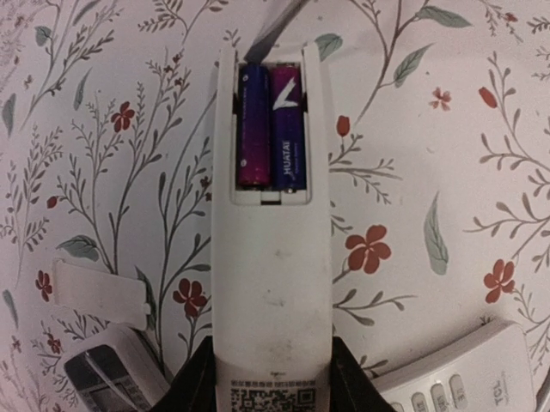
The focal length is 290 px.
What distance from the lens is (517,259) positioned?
0.311 ft

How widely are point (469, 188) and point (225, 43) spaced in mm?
121

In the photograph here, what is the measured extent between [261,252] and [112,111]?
104mm

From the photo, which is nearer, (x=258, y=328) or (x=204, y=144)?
(x=258, y=328)

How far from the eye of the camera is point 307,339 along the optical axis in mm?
77

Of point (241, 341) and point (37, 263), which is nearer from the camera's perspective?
point (241, 341)

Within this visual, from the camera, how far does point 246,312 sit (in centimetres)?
7.9

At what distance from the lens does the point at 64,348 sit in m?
0.123

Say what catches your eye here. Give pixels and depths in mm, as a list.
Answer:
- white remote control [272, 283]: 80 mm

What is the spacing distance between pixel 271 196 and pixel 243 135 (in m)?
0.021

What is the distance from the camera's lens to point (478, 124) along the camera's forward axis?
0.100 meters

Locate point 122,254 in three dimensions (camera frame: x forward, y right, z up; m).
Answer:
(0.119, -0.068, -0.024)

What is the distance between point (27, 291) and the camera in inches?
5.08

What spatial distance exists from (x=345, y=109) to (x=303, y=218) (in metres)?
0.052

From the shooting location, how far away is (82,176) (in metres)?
0.125

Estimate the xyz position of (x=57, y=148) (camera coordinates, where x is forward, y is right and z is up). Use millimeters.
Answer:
(129, -117, 29)

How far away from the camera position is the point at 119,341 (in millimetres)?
103

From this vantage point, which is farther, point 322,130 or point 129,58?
point 129,58
